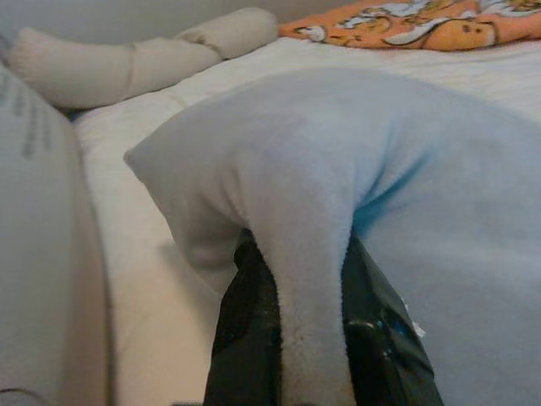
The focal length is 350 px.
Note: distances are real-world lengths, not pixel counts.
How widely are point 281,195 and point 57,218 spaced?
12.80 inches

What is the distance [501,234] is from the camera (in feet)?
0.340

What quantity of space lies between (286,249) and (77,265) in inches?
11.81

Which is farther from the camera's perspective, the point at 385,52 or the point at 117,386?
the point at 385,52

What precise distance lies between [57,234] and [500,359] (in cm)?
33.0

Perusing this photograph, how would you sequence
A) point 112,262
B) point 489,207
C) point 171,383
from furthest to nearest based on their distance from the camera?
point 112,262 → point 171,383 → point 489,207

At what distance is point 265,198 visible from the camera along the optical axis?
71 mm

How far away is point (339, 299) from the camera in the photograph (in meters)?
0.060

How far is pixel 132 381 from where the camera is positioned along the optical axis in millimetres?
296

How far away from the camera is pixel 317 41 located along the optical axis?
0.927 metres

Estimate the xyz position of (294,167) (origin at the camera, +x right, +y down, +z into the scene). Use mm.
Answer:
(4, -7, 70)

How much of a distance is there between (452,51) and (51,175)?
2.462ft

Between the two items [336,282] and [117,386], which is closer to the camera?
[336,282]

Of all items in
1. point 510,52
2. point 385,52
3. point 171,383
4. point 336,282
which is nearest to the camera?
point 336,282

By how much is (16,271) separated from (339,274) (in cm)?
24.2

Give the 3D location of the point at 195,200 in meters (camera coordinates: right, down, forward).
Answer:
(-0.025, -0.001, 0.109)

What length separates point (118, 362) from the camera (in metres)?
0.311

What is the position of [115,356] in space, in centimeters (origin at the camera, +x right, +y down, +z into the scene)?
(-14.5, 13.8, 31.6)

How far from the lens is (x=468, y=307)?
87 mm

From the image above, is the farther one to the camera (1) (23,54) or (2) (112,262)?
(1) (23,54)

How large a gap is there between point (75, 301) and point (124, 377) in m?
0.085

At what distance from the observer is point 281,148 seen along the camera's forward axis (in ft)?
0.252

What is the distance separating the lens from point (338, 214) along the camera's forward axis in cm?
6.6
